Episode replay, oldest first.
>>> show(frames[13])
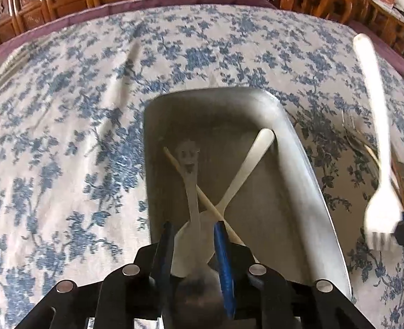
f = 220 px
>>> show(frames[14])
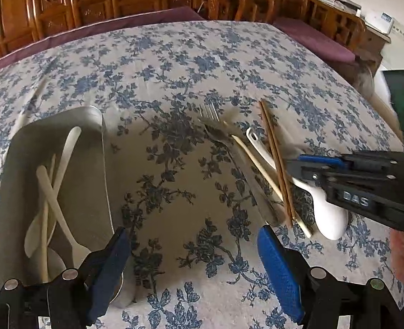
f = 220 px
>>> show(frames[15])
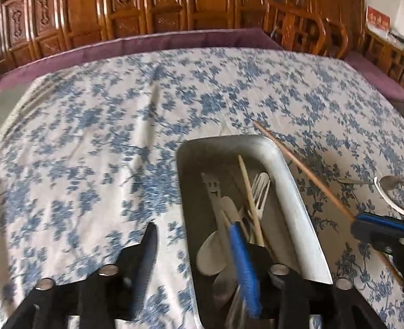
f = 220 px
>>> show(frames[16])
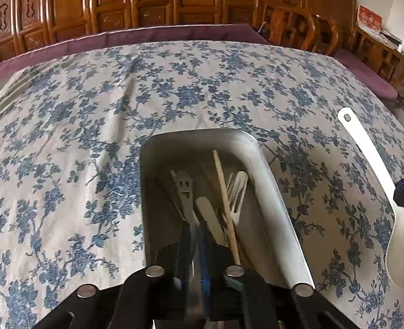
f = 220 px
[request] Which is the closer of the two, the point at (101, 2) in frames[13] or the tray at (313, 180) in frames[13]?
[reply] the tray at (313, 180) in frames[13]
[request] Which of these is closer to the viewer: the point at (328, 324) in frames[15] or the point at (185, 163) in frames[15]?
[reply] the point at (328, 324) in frames[15]
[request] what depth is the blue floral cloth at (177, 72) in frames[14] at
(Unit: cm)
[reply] 37.0 cm
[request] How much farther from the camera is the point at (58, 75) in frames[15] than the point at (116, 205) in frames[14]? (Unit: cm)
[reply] 28.0 cm
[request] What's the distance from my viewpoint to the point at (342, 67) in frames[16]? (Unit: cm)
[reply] 60.2 cm
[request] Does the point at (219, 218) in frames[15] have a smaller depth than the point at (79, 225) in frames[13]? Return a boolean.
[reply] false
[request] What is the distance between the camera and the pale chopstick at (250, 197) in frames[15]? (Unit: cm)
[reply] 24.4 cm
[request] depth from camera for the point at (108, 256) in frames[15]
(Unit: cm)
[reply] 21.4 cm
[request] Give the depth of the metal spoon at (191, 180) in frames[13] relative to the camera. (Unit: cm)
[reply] 18.7 cm
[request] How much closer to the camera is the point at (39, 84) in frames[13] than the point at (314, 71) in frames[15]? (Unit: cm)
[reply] 24.7 cm
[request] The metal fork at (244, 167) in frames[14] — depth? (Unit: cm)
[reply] 25.6 cm
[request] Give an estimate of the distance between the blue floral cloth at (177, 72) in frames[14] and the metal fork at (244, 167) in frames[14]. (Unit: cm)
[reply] 22.2 cm
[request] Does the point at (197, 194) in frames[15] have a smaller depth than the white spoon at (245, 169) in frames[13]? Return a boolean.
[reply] false
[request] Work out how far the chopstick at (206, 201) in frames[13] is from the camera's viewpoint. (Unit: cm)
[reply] 18.1 cm
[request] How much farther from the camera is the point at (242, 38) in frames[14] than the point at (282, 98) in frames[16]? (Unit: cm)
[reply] 12.0 cm
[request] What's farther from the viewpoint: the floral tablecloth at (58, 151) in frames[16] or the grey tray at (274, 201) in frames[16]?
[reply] the floral tablecloth
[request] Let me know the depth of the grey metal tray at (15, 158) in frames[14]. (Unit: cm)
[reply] 18.5 cm
